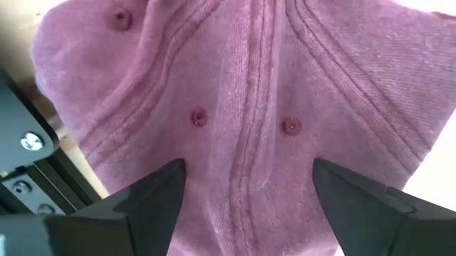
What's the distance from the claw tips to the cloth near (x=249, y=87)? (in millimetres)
40
